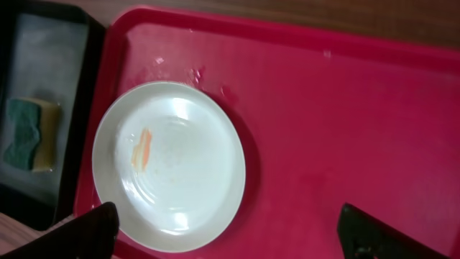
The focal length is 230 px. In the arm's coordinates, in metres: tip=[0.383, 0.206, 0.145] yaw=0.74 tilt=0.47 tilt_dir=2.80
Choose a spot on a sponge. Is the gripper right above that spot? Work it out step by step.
Sponge: at (32, 114)
Going straight down, the gripper lands at: (262, 159)
Offset right in the picture ~ -0.287 m
Offset up in the picture ~ 0.046 m
Picture right, in the arm's axes = (cos(yaw), sin(yaw)) = (cos(0.74), sin(0.74)) = (0.738, 0.674)
Picture up, in the arm's axes = (-sin(yaw), cos(yaw)) = (-0.674, 0.738)
Move = offset right * picture right + offset up * picture up = -0.287 * (0.738, 0.674) + 0.046 * (-0.674, 0.738) = (-0.243, -0.159) m
New position = tip + move = (0.383, 0.206) + (-0.243, -0.159) = (0.140, 0.047) m
Length of the move = sqrt((-0.243)**2 + (-0.159)**2) = 0.290 m
Lined up (within 0.02 m)? 0.290 >= 0.02, so no
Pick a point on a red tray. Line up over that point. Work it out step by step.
Red tray: at (339, 101)
Going straight down, the gripper lands at: (262, 159)
Offset right in the picture ~ 0.074 m
Offset up in the picture ~ 0.059 m
Picture right, in the arm's axes = (cos(yaw), sin(yaw)) = (cos(0.74), sin(0.74)) = (0.738, 0.674)
Picture up, in the arm's axes = (-sin(yaw), cos(yaw)) = (-0.674, 0.738)
Move = offset right * picture right + offset up * picture up = 0.074 * (0.738, 0.674) + 0.059 * (-0.674, 0.738) = (0.015, 0.093) m
New position = tip + move = (0.383, 0.206) + (0.015, 0.093) = (0.398, 0.299) m
Length of the move = sqrt(0.015**2 + 0.093**2) = 0.094 m
Lined up to begin with (within 0.02 m)? 0.094 >= 0.02, so no
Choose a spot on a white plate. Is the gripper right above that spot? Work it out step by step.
White plate: at (176, 195)
Going straight down, the gripper lands at: (262, 159)
Offset right in the picture ~ -0.098 m
Offset up in the picture ~ -0.047 m
Picture right, in the arm's axes = (cos(yaw), sin(yaw)) = (cos(0.74), sin(0.74)) = (0.738, 0.674)
Picture up, in the arm's axes = (-sin(yaw), cos(yaw)) = (-0.674, 0.738)
Move = offset right * picture right + offset up * picture up = -0.098 * (0.738, 0.674) + (-0.047) * (-0.674, 0.738) = (-0.041, -0.101) m
New position = tip + move = (0.383, 0.206) + (-0.041, -0.101) = (0.342, 0.105) m
Length of the move = sqrt((-0.041)**2 + (-0.101)**2) = 0.109 m
Lined up (within 0.02 m)? 0.109 >= 0.02, so no
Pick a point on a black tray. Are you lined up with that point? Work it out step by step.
Black tray: at (37, 206)
Going straight down, the gripper lands at: (262, 159)
Offset right in the picture ~ -0.310 m
Offset up in the picture ~ -0.080 m
Picture right, in the arm's axes = (cos(yaw), sin(yaw)) = (cos(0.74), sin(0.74)) = (0.738, 0.674)
Picture up, in the arm's axes = (-sin(yaw), cos(yaw)) = (-0.674, 0.738)
Move = offset right * picture right + offset up * picture up = -0.310 * (0.738, 0.674) + (-0.080) * (-0.674, 0.738) = (-0.175, -0.268) m
New position = tip + move = (0.383, 0.206) + (-0.175, -0.268) = (0.208, -0.062) m
Length of the move = sqrt((-0.175)**2 + (-0.268)**2) = 0.320 m
Lined up (within 0.02 m)? 0.320 >= 0.02, so no
